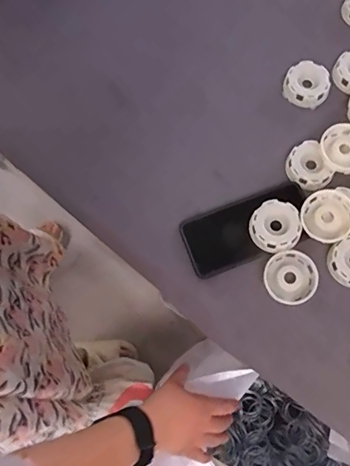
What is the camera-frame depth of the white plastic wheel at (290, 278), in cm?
50.7
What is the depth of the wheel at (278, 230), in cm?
51.6
